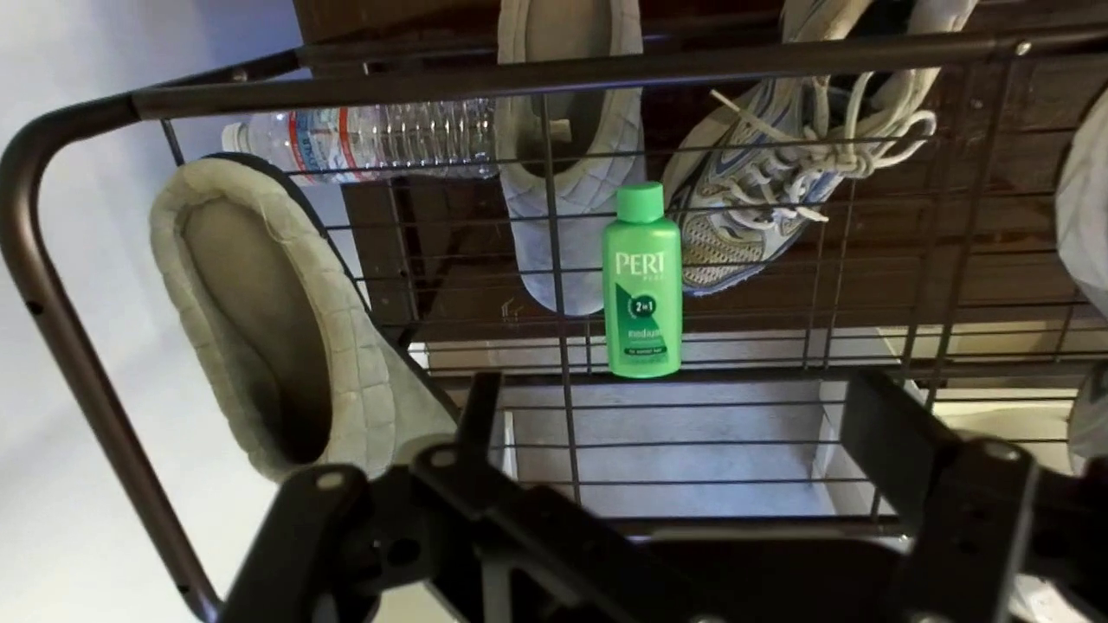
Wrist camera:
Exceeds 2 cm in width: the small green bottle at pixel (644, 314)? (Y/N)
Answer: Y
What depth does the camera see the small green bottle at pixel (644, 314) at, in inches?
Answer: Estimated at 12.4 in.
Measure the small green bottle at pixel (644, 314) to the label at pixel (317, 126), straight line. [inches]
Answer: I get 10.2 in.
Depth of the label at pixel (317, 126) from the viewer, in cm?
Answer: Approximately 41.9 cm.
